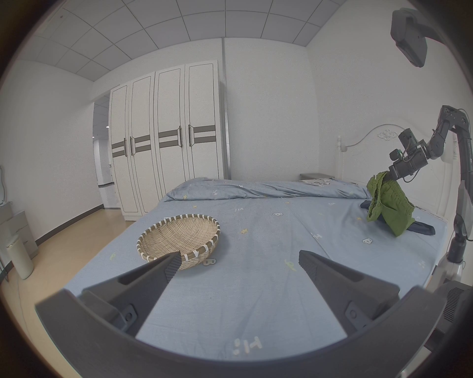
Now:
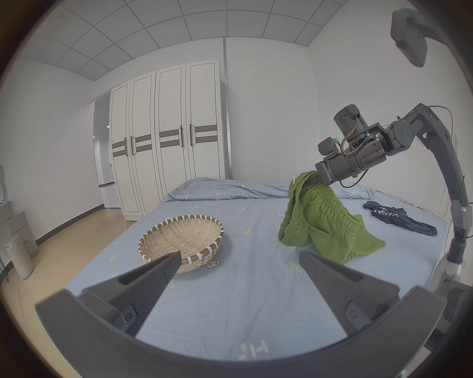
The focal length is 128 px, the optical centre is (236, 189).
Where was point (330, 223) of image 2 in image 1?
moved
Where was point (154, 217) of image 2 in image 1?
[152, 217]
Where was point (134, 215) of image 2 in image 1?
[133, 215]
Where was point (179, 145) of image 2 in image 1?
[178, 145]
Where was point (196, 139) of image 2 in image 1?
[195, 139]
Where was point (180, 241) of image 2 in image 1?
[178, 239]
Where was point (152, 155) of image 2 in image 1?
[151, 156]
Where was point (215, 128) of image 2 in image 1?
[213, 129]
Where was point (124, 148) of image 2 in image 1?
[123, 148]
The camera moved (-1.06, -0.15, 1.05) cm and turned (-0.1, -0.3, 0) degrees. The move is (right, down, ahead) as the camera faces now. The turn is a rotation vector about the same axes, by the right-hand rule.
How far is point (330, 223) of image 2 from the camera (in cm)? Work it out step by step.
Match in image 1: it moved, so can't triangulate
Estimated depth: about 24.6 cm
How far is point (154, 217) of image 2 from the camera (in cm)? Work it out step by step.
Match in image 1: (152, 217)
Lens distortion: too large to triangulate
Estimated depth: about 64.2 cm
